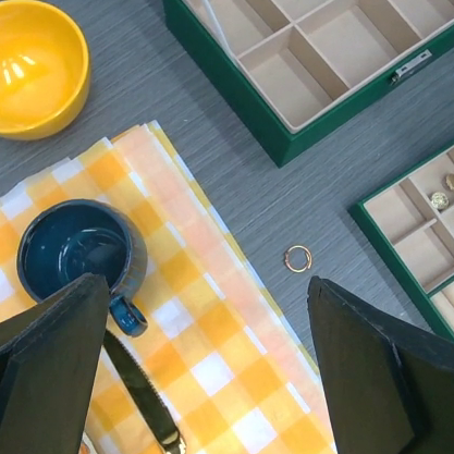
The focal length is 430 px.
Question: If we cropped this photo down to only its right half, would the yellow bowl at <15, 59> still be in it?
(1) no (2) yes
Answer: 1

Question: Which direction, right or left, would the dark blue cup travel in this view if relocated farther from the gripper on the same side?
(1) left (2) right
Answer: 1

